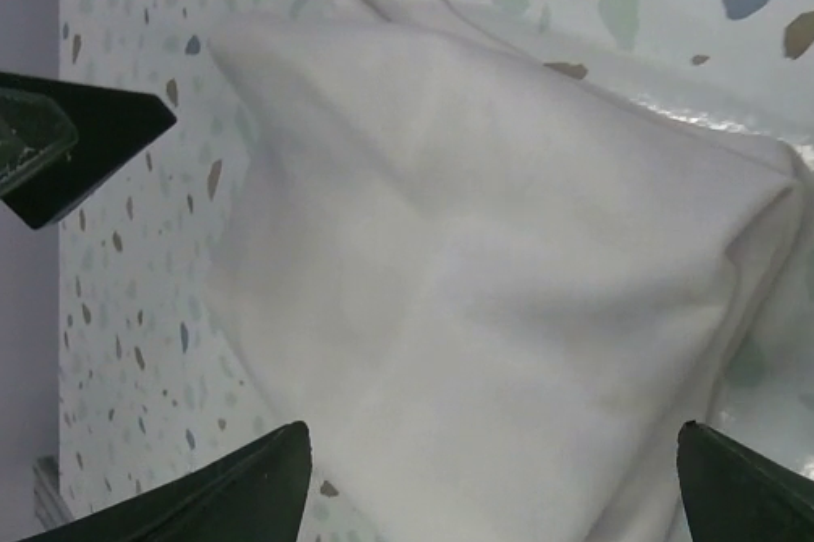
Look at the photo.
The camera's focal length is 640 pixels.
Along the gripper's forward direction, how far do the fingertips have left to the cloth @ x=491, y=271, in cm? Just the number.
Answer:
7.3
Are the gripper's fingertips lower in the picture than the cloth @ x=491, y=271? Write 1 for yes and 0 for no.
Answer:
1
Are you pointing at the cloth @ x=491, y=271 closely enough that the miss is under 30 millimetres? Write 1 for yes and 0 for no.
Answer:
1
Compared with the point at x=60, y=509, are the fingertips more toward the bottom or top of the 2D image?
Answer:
top
